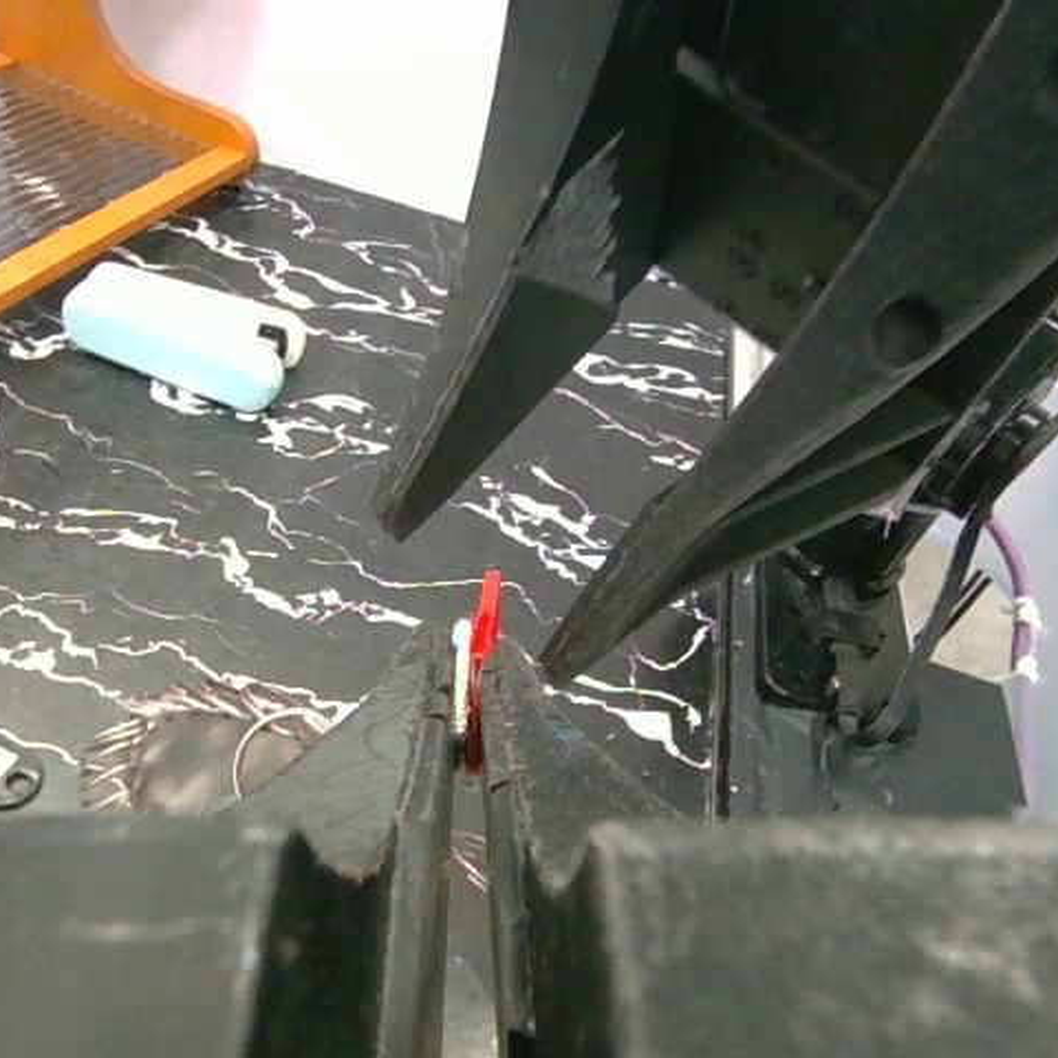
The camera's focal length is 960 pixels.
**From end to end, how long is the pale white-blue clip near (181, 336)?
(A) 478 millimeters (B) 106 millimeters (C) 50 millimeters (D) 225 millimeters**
(B)

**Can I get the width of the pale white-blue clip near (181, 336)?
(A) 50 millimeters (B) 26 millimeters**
(A)

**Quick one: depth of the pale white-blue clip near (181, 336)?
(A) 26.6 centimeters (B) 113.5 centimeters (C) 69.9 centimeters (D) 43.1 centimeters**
(D)

